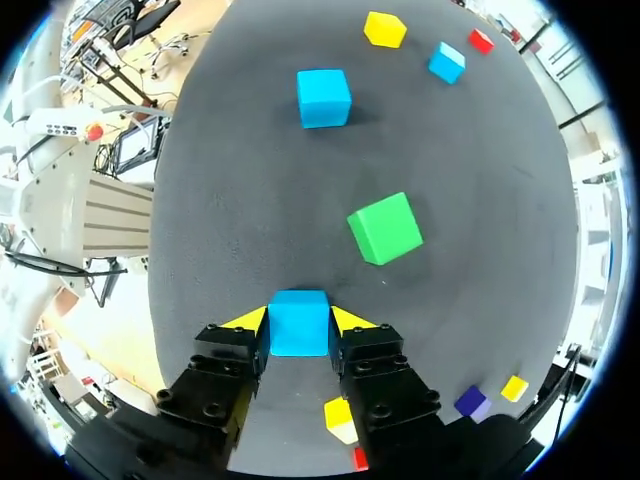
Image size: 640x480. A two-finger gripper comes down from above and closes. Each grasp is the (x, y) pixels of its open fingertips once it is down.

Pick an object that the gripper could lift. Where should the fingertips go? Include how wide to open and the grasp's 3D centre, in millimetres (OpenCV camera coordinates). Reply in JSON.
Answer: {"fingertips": [[314, 212], [430, 240]], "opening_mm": 78, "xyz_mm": [43, -4, 123]}

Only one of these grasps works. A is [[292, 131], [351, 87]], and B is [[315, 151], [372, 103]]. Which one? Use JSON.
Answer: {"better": "A", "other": "slips"}

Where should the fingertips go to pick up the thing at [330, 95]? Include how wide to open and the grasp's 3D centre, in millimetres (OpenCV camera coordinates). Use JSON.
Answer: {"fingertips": [[283, 109], [358, 103]], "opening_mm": 53, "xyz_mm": [10, -88, 126]}

